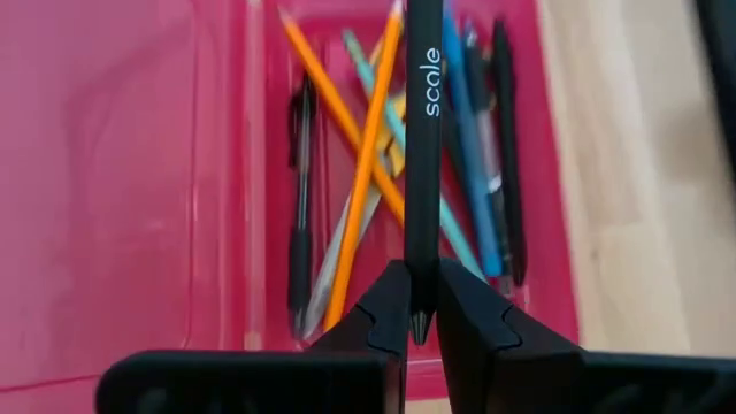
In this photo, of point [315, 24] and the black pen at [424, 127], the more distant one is point [315, 24].
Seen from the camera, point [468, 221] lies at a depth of 20 cm.
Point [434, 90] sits 9 cm from the camera.
